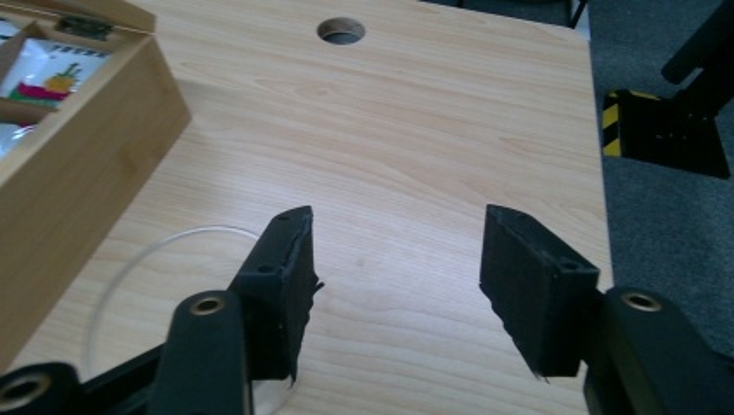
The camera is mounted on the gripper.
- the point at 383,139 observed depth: 30.2 centimeters
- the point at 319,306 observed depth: 22.5 centimeters
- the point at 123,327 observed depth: 21.3 centimeters
